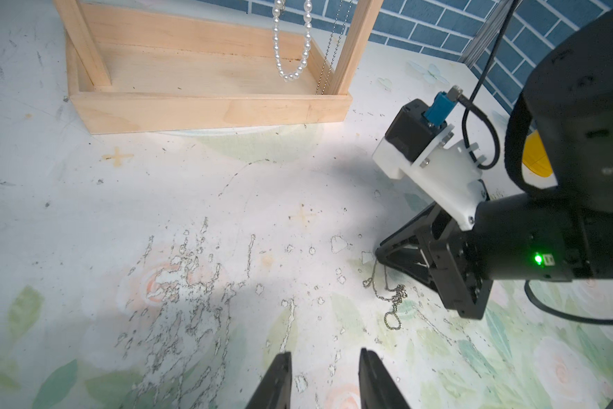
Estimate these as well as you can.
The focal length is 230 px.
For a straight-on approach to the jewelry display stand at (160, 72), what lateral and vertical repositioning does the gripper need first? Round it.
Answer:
20 centimetres left, then 11 centimetres up
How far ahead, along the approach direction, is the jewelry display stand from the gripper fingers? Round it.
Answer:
27 centimetres
